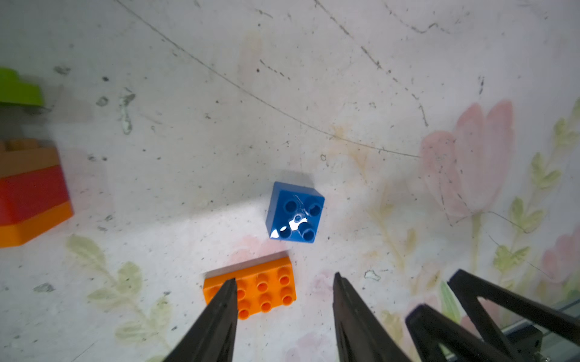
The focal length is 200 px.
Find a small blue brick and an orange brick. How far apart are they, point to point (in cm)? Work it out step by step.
Small blue brick: at (297, 202), depth ≈ 12.5 cm
Orange brick: at (266, 290), depth ≈ 14.9 cm
Offset in the image plane ≈ 6.7 cm
Depth offset = 14.9 − 12.5 = 2.4 cm
Straight-line distance = √(offset in the image plane² + depth offset²) = √(6.7² + 2.4²) = 7.1 cm
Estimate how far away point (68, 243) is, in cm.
12.1
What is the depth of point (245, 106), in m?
0.129
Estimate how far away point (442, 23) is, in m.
0.148
